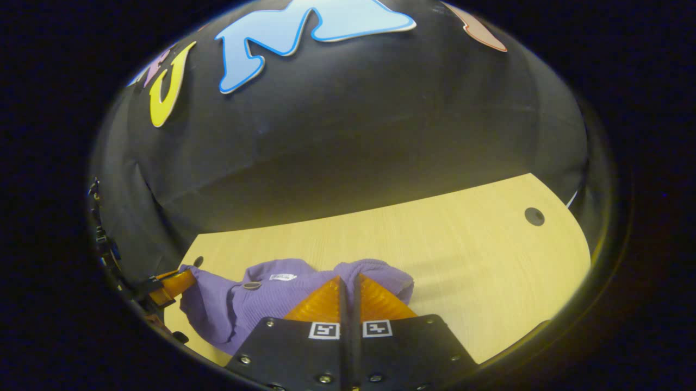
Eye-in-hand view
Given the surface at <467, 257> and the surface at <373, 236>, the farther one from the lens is the surface at <373, 236>.
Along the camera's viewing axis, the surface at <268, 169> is 12.1 inches out.
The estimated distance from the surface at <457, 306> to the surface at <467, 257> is 3.6 inches.
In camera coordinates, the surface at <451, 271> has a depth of 7.9 inches.
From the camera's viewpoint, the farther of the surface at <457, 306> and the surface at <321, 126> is the surface at <321, 126>.
